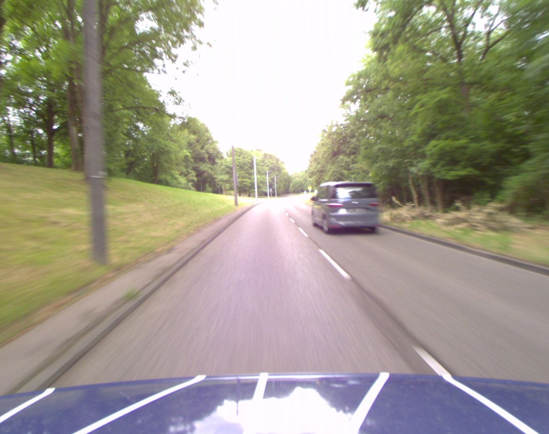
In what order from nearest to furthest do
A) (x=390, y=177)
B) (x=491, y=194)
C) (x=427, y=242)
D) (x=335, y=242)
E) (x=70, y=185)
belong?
(x=427, y=242) → (x=335, y=242) → (x=491, y=194) → (x=70, y=185) → (x=390, y=177)

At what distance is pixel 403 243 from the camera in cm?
1140

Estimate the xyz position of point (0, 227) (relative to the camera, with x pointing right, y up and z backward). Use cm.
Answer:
(-643, -24, -819)

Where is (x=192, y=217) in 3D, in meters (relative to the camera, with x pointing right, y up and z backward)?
(-4.46, -0.02, -19.20)

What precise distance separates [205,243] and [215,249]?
3.08 ft

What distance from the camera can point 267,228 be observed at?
55.7 feet

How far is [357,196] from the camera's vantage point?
13.0 metres

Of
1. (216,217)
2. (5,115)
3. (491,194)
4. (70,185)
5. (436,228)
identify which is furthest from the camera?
(5,115)

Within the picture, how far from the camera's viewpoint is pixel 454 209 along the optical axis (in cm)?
1645

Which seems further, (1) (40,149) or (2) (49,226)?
(1) (40,149)

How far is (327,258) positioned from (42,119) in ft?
117

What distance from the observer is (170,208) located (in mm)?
21214

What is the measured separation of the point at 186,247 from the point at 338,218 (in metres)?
4.74

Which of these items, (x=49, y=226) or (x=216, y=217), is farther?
(x=216, y=217)

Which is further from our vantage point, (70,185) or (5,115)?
(5,115)

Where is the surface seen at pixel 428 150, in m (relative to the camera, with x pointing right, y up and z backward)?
(6.87, 3.00, -15.95)

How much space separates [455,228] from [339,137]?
24.7m

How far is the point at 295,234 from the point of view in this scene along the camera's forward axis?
14.4 metres

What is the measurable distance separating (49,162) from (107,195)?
1944cm

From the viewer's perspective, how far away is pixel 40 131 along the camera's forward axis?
116 feet

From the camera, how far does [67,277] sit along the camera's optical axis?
650 centimetres

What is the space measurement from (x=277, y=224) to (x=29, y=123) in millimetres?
28137

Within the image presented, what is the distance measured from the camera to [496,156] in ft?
56.9
